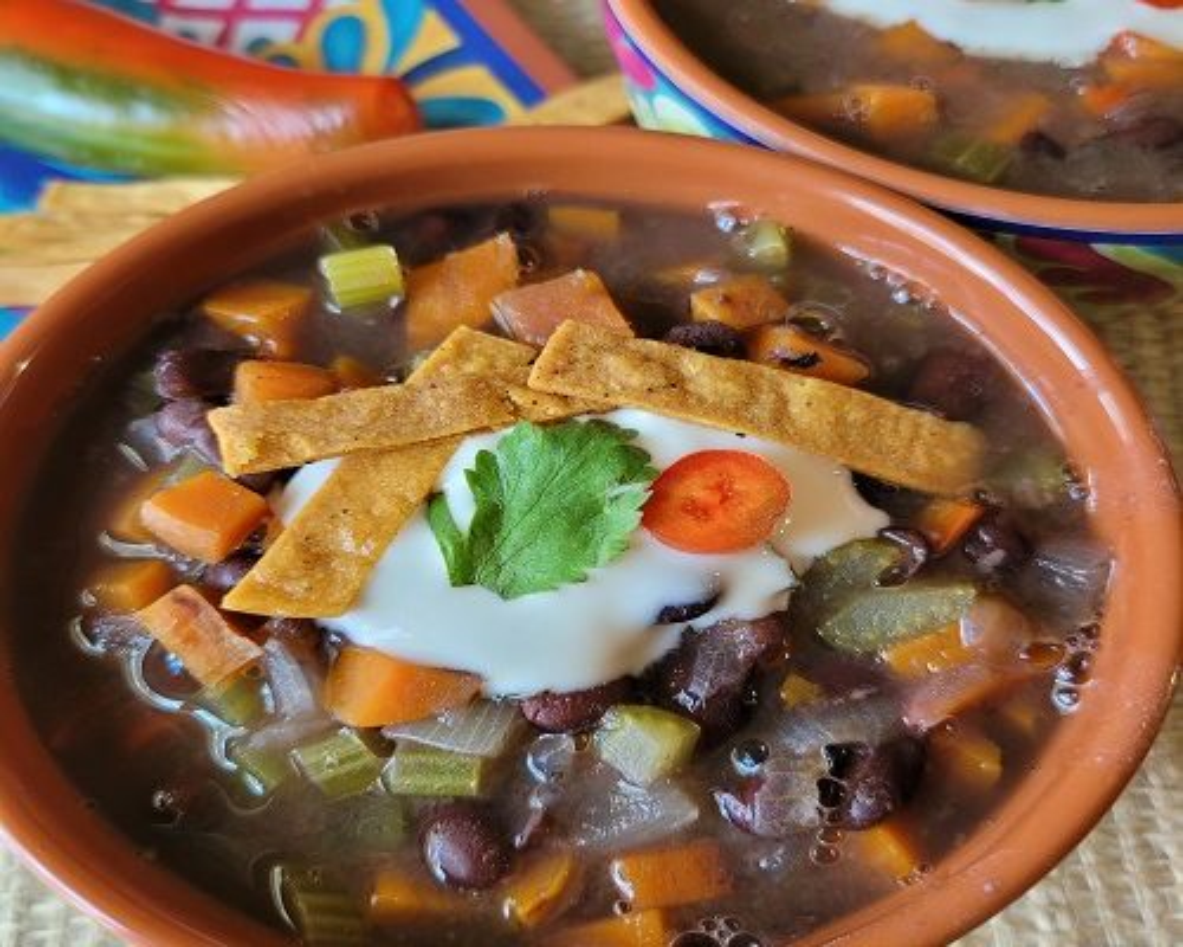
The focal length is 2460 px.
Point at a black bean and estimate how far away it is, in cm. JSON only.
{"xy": [715, 673], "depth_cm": 26.7}
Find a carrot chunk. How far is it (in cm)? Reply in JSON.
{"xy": [391, 690], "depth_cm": 26.5}
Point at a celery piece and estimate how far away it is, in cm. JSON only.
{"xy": [895, 614], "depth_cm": 27.5}
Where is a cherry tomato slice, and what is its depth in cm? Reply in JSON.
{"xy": [715, 503], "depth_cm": 27.2}
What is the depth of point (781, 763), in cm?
26.7
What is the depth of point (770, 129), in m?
0.31
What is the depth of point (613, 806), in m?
0.27
